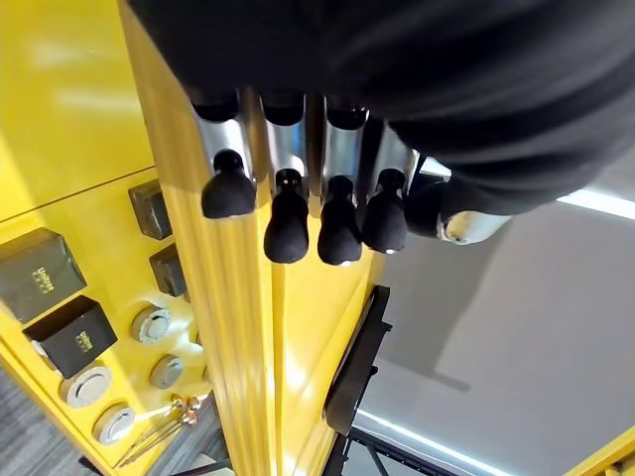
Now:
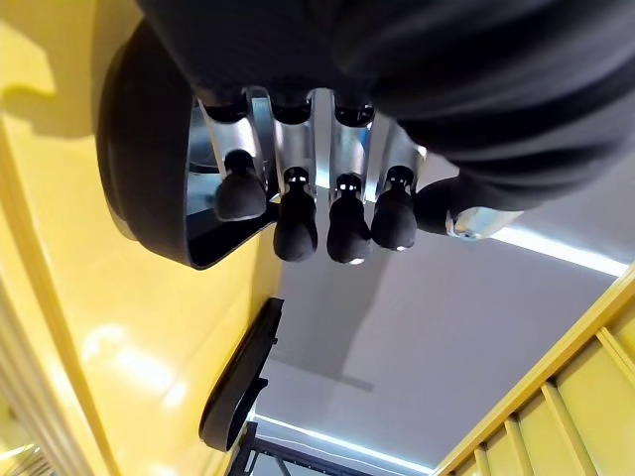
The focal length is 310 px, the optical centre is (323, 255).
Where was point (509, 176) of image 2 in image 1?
on the gripper
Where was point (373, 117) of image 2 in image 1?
on the gripper
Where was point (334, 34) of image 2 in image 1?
on the gripper
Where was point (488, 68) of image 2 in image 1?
on the gripper
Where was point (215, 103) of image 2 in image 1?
on the gripper
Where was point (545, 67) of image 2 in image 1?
on the gripper
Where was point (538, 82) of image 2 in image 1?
on the gripper
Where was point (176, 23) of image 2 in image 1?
on the gripper
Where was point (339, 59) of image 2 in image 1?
on the gripper
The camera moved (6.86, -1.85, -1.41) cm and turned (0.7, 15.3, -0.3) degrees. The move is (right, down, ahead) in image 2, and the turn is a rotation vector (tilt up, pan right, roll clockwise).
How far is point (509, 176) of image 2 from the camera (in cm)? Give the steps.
Same point in image 1: it moves with the camera, so can't triangulate
Depth ≈ 6.8 cm
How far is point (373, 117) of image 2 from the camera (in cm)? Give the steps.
Same point in image 1: it moves with the camera, so can't triangulate
Depth ≈ 10.6 cm
